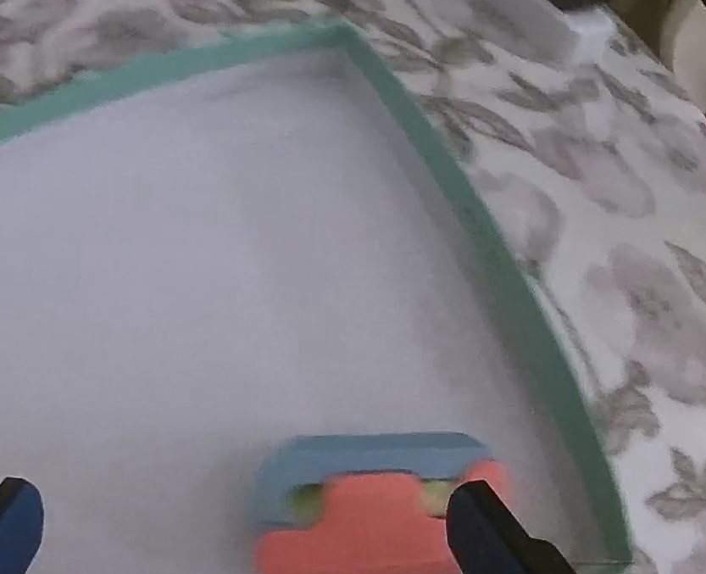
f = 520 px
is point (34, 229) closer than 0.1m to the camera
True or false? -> False.
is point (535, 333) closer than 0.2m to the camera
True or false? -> True.
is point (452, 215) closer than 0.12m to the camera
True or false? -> False.
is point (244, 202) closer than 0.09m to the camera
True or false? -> False.
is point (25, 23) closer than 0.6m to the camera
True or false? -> True.
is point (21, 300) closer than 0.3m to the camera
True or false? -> True.
